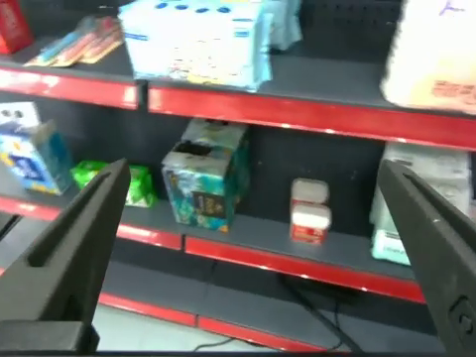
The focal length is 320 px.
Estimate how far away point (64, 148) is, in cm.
84.7
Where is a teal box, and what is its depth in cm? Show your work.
Location: (30, 148)
Edge pixels: (15, 122), (57, 193)
Size in the image = √((57 − 15)² + (193 − 122)²) = 82 px
True size ≈ 19.9 cm
Depth = focal length × true size / size in the image = 320 × 19.9 / 82 = 77.7 cm
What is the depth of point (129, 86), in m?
0.514
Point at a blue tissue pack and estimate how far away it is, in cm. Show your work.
Location: (197, 40)
Edge pixels: (127, 45), (268, 45)
Size in the image = 268 − 127 = 141 px
True size ≈ 20.6 cm
Depth = focal length × true size / size in the image = 320 × 20.6 / 141 = 46.8 cm
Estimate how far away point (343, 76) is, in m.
0.502
